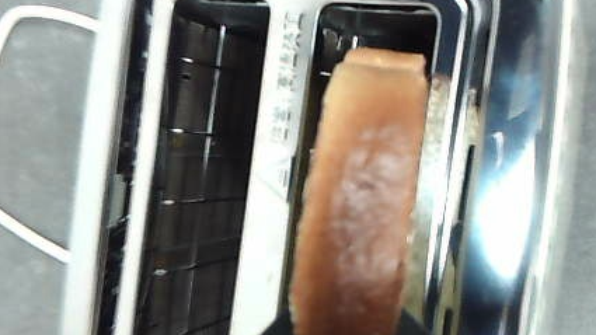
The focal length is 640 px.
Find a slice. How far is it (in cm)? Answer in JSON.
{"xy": [355, 184], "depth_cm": 9.3}
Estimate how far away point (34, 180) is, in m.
0.483
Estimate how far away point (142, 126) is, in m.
0.214
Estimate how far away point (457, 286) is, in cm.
17.5
